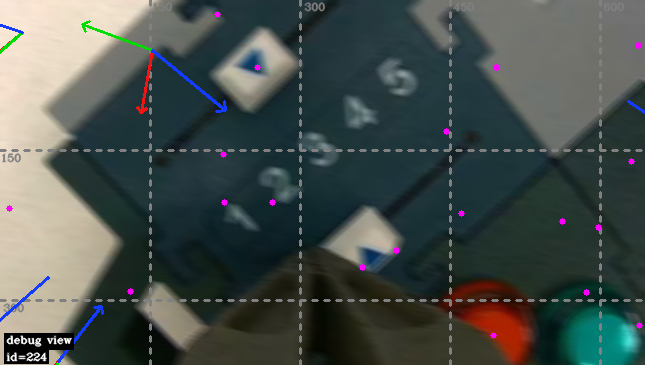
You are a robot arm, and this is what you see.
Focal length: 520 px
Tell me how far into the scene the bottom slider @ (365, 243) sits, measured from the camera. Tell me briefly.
Looks like 14.3 cm.
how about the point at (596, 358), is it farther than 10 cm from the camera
yes
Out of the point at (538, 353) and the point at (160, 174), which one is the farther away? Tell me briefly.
Looks like the point at (538, 353).
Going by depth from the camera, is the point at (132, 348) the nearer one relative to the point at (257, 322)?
no
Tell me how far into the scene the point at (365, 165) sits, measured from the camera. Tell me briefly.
15.2 cm from the camera.
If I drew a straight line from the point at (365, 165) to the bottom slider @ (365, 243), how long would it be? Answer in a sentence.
They're about 2.3 cm apart.
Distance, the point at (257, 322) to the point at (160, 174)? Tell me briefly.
Best guess: 6.8 cm.
